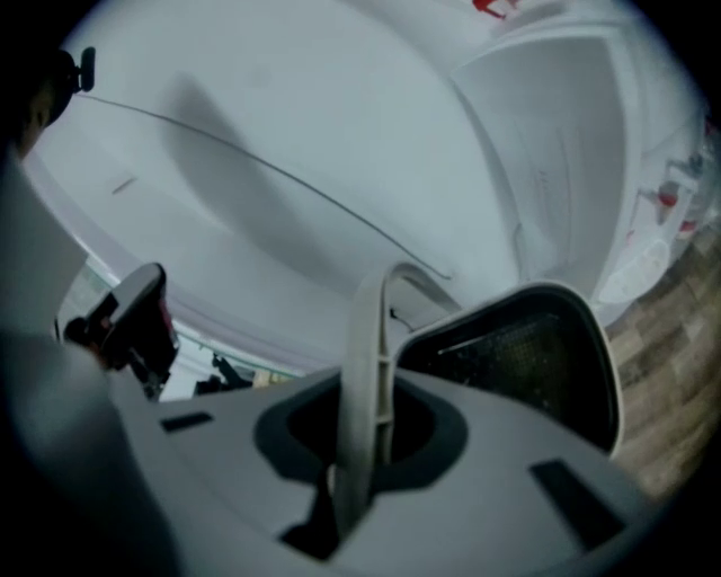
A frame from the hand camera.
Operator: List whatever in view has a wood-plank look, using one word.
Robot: Floor
Operator: Report the depth value at pixel <391, 203>. Measure in millimetres. Tell me briefly.
Robot: Estimated at 367 mm.
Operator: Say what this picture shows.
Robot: A fisheye view shows a grey device with a curved pale piece and a pale-rimmed dark panel in front of a large white surface, with wood-look flooring at the right.
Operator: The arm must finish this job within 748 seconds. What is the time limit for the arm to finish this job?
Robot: 748 seconds
Operator: What's the straight distance from pixel <482, 271> over to the point at <366, 328> in millimetres? Tell me briefly.
Robot: About 572 mm apart.
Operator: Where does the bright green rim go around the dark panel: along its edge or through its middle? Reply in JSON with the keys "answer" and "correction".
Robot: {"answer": "along its edge", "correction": "The rim is pale off-white, not bright green."}
Operator: what is distance of pixel <482, 271> to the camera
Measure in millimetres. Answer in a sentence.
Robot: Its depth is about 502 mm.
Operator: Camera distance of pixel <258, 247> in millimetres? Tell me briefly.
Robot: Maybe 471 mm.
